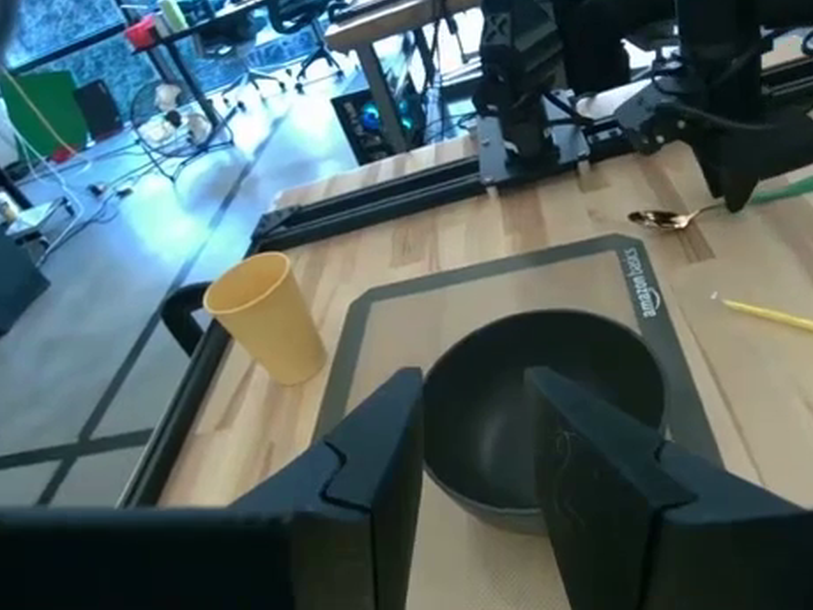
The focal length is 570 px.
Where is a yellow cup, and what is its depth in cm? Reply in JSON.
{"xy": [253, 299], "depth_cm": 52.6}
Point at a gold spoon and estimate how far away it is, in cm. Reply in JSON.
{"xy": [661, 220], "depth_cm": 54.2}
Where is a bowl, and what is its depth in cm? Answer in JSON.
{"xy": [478, 404], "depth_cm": 40.2}
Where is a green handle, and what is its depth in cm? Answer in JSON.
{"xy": [812, 184], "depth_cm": 51.2}
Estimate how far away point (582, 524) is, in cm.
7.8
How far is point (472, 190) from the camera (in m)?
0.70
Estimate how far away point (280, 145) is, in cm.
378.6
